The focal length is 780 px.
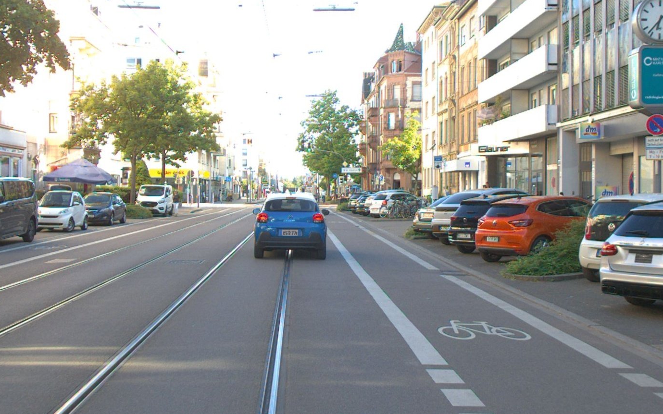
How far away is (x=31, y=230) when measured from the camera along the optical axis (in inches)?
972

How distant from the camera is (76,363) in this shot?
6.92m

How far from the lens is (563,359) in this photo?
7.47 meters

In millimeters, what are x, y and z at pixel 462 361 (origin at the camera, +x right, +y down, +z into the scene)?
(1206, 1363, 7218)

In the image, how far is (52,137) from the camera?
53.2 meters

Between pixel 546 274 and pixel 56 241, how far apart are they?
16.9m

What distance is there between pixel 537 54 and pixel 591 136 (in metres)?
9.68

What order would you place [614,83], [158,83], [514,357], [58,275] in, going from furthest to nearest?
[158,83] → [614,83] → [58,275] → [514,357]

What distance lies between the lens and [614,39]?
30.7m

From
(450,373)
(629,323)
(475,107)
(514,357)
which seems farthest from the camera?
(475,107)

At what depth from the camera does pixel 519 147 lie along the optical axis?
44.5m

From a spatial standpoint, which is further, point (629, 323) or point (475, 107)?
point (475, 107)

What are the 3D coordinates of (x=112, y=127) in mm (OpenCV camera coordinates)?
(-12332, -4264, 43389)

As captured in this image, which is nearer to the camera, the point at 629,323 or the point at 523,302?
the point at 629,323

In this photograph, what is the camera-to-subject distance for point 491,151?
4577cm

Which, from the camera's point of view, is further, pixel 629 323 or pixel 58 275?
pixel 58 275

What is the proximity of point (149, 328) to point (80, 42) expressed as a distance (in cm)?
4874

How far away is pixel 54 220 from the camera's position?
97.9 ft

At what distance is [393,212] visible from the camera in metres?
42.5

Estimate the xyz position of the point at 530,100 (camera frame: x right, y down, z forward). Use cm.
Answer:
(1123, -577, 4395)

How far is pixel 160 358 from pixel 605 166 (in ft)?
95.3

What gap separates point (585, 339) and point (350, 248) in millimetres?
13449

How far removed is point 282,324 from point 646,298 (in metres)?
5.26
